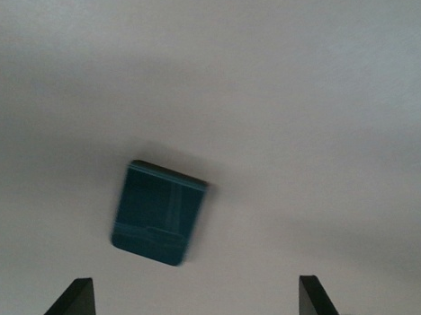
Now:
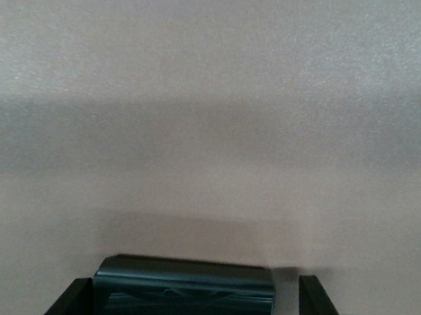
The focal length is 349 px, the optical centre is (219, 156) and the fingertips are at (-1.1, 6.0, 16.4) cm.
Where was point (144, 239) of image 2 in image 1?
[154, 155]
